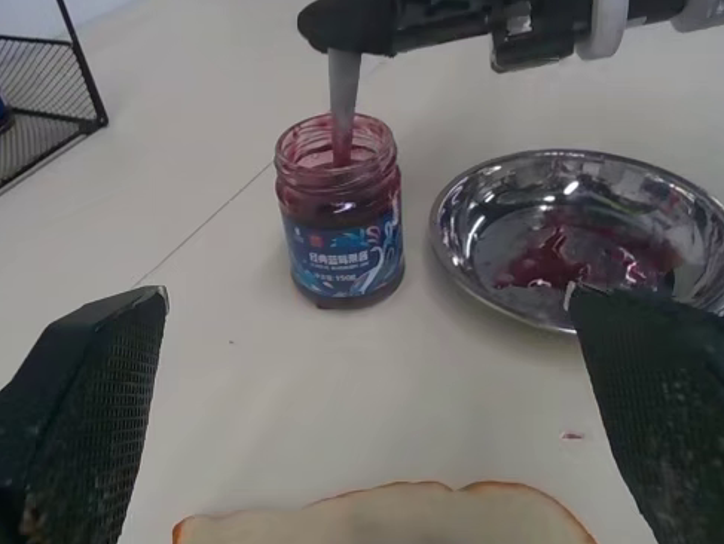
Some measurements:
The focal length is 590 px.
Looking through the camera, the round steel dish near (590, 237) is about 11.9 in away.
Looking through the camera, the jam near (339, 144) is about 9.9 in away.
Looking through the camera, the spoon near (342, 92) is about 9.5 in away.
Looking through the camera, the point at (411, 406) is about 9.4 in away.
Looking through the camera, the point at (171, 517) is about 8.2 in away.
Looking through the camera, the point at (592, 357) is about 3.6 in away.
